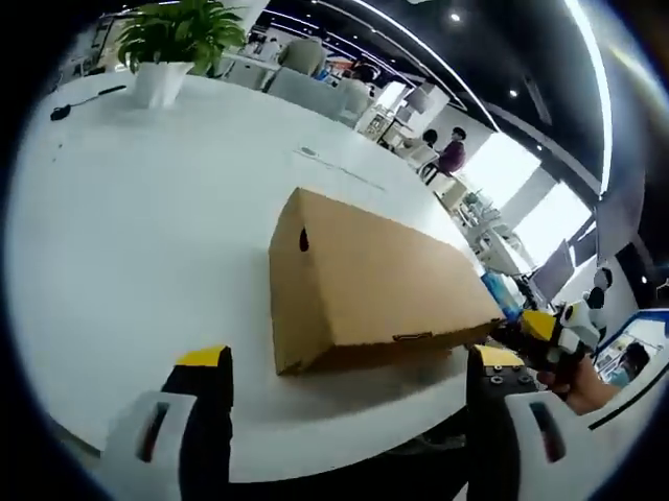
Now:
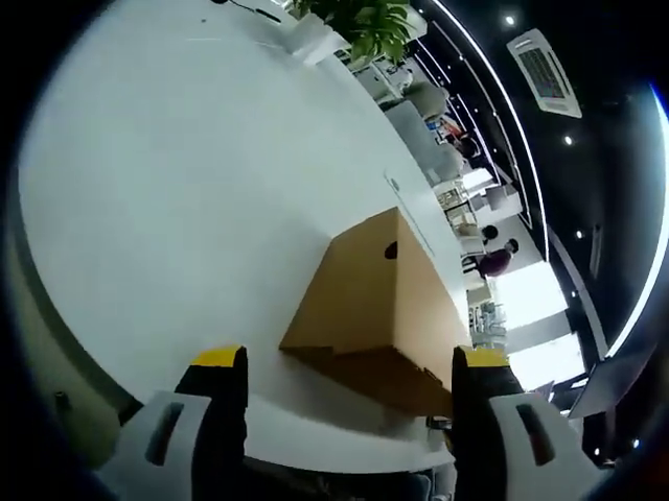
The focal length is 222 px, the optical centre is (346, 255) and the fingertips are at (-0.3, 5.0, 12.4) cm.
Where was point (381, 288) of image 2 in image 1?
[308, 285]
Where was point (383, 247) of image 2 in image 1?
[297, 241]
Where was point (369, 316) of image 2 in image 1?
[312, 315]
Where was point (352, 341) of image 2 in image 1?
[311, 349]
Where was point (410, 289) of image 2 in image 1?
[339, 267]
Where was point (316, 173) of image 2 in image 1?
[223, 197]
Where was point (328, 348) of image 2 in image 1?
[300, 358]
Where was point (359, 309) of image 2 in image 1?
[303, 310]
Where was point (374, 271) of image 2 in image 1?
[299, 269]
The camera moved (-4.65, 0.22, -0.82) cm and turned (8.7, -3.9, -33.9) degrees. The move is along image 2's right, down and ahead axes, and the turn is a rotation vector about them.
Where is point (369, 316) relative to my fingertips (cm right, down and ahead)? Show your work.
Match in image 1: (312, 315)
Lens distortion: small
Without the rotation = (312, 315) rotated by (-8.7, 3.9, 33.9) degrees = (287, 323)
Disparity in x = 287 − 369 = -82 px
Pixels from centre = 287 − 346 = -59 px
Depth = (focal length × move right − pixels from centre × move ahead) / disparity = (222 × (-4.65) − (-59) × (-0.82)) / (-82) = (-1032.3 − 48.38) / (-82) = -1080.68 / (-82) = 13.2 cm
Right of the camera ≈ 1.4 cm
Down from the camera ≈ 3.8 cm
From the fingertips = (right, down, depth) − fingertips = (1.4, 3.8, 13.2) − (-0.3, 5.0, 12.4) = (1.7, -1.2, 0.8) cm
Between the fingers? maybe
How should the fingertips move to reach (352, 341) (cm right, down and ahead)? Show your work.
Match in image 1: (311, 349)
Lens distortion: small
Without the rotation = (311, 349) rotated by (-8.7, 3.9, 33.9) degrees = (265, 353)
Disparity in x = 265 − 352 = -87 px
Pixels from centre = 265 − 346 = -81 px
Depth = (focal length × move right − pixels from centre × move ahead) / disparity = (222 × (-4.65) − (-81) × (-0.82)) / (-87) = (-1032.3 − 66.42) / (-87) = -1098.72 / (-87) = 12.6 cm
Right of the camera ≈ 0.4 cm
Down from the camera ≈ 5.2 cm
From the fingertips = (right, down, depth) − fingertips = (0.4, 5.2, 12.6) − (-0.3, 5.0, 12.4) = (0.7, 0.2, 0.2) cm
Between the fingers? yes
